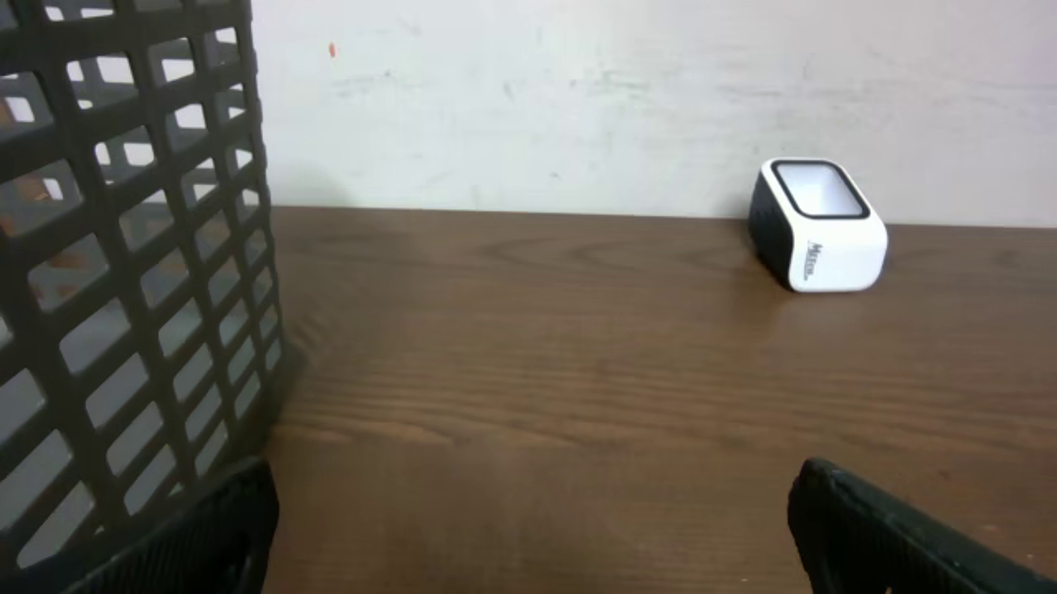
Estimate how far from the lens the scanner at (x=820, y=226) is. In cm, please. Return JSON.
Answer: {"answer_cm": 45.8}
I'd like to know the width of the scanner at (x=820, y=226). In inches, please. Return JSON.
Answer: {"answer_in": 4.9}
